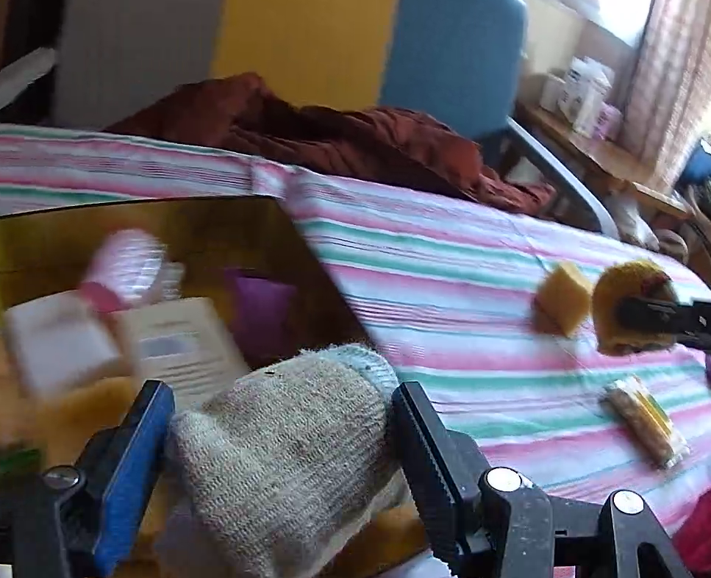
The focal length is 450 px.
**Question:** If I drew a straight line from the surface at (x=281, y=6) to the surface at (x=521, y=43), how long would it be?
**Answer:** 63.3 cm

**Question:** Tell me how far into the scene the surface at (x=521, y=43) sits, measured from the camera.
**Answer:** 101.8 cm

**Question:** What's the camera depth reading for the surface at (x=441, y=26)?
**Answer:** 94.5 cm

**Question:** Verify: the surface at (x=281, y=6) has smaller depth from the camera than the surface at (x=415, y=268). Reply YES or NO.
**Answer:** NO

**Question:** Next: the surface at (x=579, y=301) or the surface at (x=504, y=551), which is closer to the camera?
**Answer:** the surface at (x=504, y=551)

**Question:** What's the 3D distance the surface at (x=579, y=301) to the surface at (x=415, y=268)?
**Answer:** 17.6 cm

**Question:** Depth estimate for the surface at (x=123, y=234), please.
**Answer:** 29.3 cm

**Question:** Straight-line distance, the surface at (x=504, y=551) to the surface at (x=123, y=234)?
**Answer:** 31.0 cm

